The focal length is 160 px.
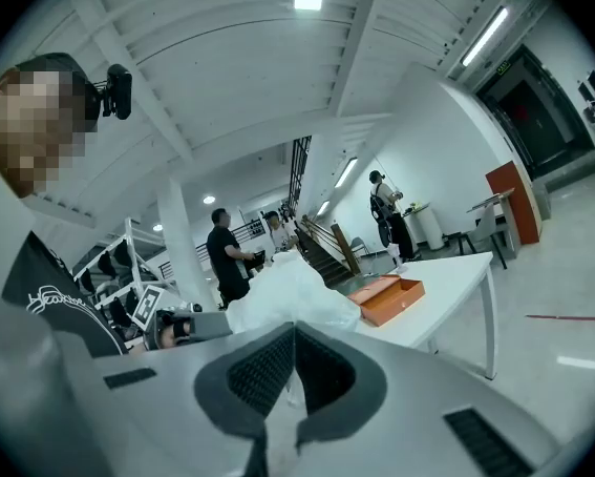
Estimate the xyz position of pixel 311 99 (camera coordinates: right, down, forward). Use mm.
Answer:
(184, -1835, 1706)

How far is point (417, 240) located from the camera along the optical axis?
2.650 m

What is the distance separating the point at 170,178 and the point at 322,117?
213.7cm

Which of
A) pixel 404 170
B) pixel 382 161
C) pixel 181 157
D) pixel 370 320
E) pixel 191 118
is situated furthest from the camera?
pixel 382 161

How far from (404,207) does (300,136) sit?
96.69 inches

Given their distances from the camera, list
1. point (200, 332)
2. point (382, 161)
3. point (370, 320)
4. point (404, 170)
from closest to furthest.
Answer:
point (200, 332) < point (370, 320) < point (404, 170) < point (382, 161)

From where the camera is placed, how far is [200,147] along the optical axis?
1.650 m

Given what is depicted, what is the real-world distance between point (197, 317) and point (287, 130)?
7.233ft

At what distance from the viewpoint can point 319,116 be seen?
190.3cm

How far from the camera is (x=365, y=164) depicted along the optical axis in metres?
3.446

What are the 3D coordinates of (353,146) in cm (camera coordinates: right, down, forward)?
(125.2, -207.7, 320.2)

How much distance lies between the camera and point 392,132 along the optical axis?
2.388 metres

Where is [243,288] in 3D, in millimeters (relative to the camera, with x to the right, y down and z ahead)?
(-587, 545, 1632)

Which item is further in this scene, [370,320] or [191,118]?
[191,118]

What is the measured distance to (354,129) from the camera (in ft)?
8.672

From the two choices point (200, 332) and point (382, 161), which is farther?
point (382, 161)

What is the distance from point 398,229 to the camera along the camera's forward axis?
2324mm

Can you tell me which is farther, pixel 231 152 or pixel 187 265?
pixel 231 152

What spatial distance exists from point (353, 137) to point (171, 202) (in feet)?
10.985

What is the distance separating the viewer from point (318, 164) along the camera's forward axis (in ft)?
10.232

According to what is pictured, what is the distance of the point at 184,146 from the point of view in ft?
4.660

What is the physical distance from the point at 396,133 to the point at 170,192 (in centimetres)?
363.1

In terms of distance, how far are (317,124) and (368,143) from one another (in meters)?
1.817
